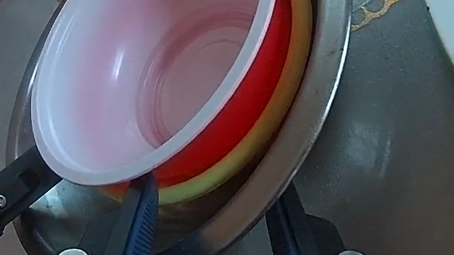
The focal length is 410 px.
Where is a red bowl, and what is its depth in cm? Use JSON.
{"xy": [243, 108], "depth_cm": 10.8}
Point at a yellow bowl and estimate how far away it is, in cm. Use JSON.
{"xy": [254, 141], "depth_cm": 11.1}
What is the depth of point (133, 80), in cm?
18.3
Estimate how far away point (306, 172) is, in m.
0.144
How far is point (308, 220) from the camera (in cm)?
9.3
